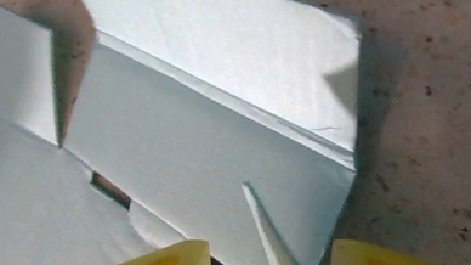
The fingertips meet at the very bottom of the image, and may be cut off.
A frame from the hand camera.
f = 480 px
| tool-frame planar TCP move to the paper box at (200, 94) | 0.020 m left; 0.006 m up |
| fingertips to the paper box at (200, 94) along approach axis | 0.061 m |
